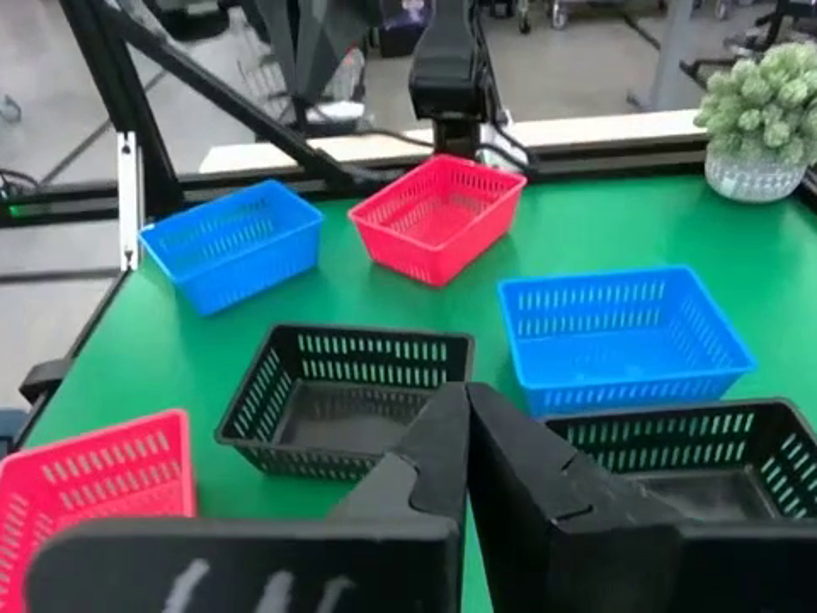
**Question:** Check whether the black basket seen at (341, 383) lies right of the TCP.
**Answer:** nope

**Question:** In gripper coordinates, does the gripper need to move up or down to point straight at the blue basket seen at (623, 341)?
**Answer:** Move down.

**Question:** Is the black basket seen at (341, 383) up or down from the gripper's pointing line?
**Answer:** It's down.

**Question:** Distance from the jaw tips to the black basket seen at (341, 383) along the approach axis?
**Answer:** That'd be 0.286m.

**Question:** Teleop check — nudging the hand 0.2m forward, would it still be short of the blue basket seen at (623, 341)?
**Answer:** yep

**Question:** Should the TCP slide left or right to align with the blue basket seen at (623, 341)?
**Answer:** I'm going with right.

